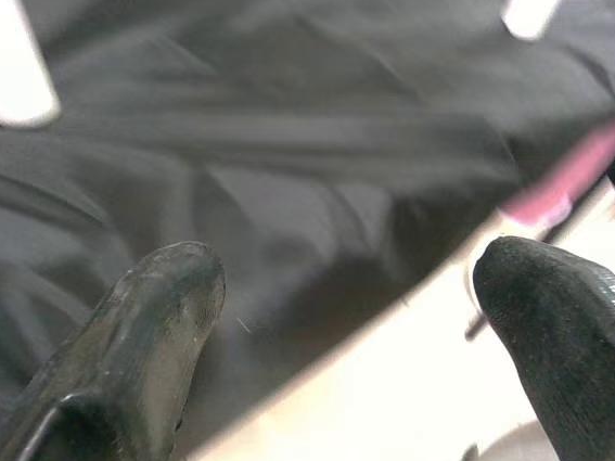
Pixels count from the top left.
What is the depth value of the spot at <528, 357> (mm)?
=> approximately 80 millimeters
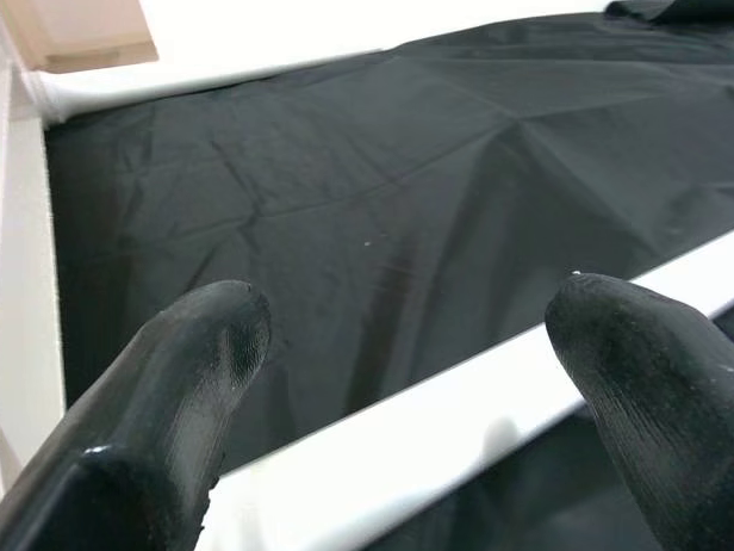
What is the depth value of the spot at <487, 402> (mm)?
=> approximately 177 millimeters
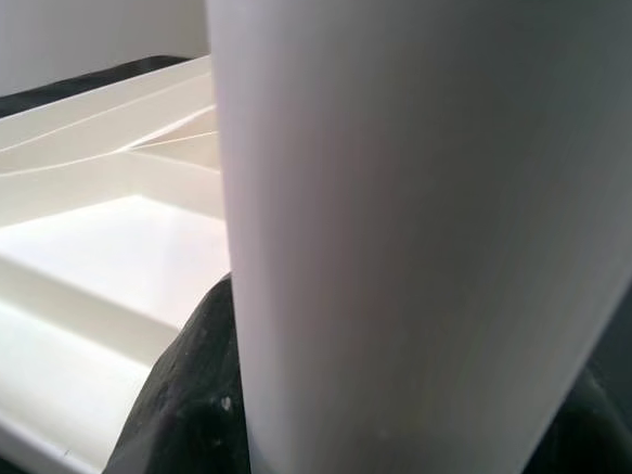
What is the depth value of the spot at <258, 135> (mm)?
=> approximately 53 millimeters
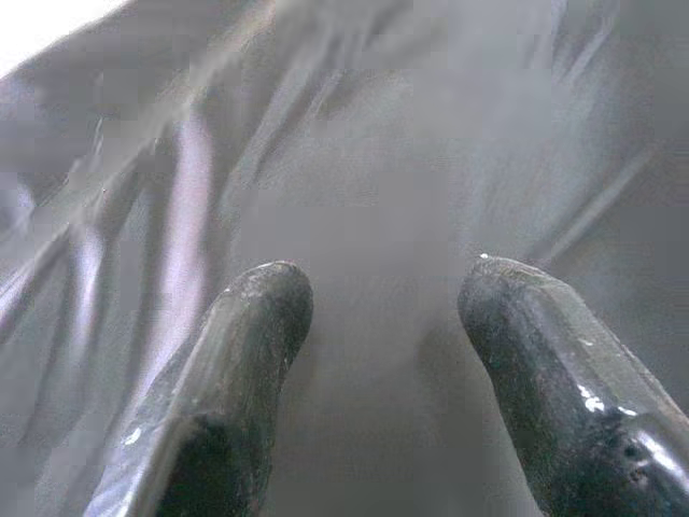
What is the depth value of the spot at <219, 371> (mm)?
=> approximately 63 millimeters
